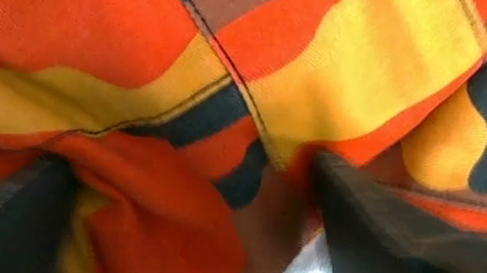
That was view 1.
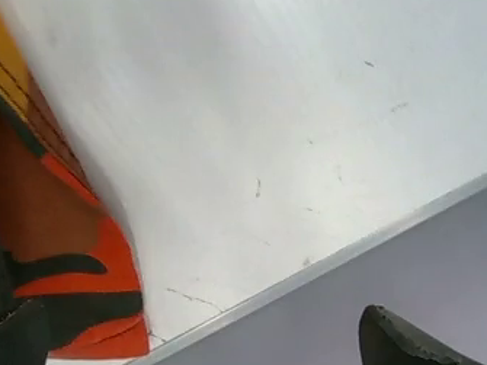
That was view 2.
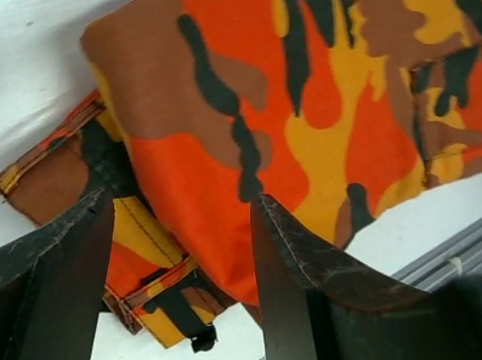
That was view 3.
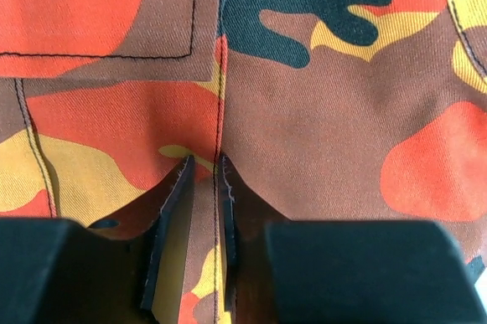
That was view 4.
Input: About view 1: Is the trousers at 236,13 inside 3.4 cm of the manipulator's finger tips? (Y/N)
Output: N
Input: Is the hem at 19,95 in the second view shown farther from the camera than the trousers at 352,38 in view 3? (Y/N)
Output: N
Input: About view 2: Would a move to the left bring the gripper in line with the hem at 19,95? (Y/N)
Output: Y
